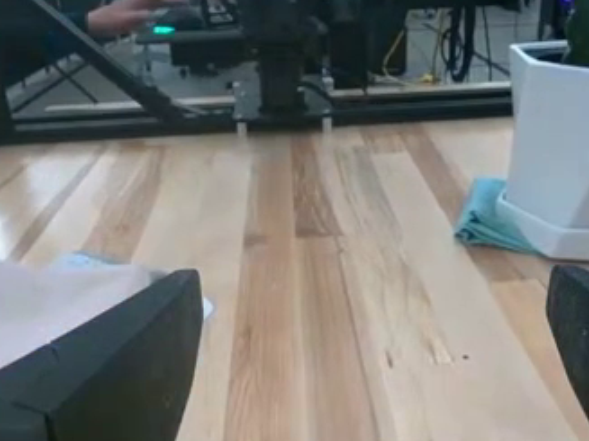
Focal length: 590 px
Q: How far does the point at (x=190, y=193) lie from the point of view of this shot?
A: 0.58 m
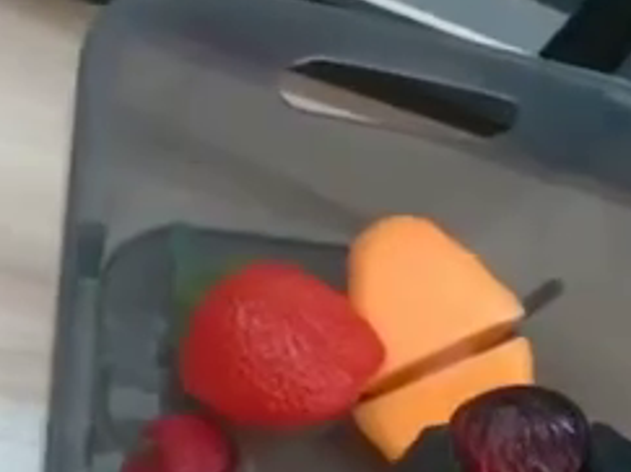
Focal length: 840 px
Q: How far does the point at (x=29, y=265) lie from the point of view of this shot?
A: 0.22 m
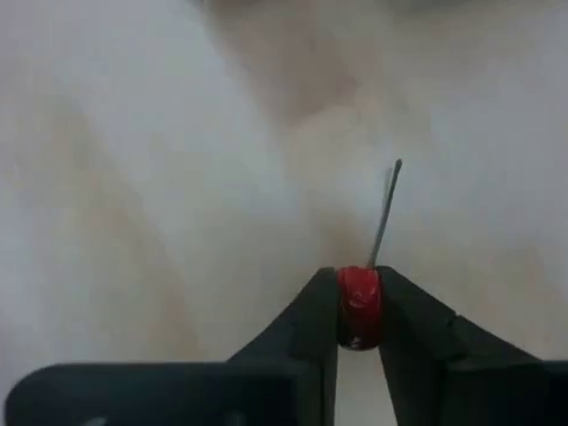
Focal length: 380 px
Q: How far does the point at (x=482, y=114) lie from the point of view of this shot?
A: 0.11 m
